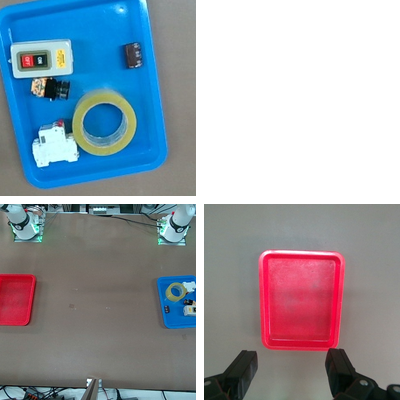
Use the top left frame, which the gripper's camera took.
Please work out how wide the tape at pixel (104, 123) is.
I'd estimate 10.8 cm.
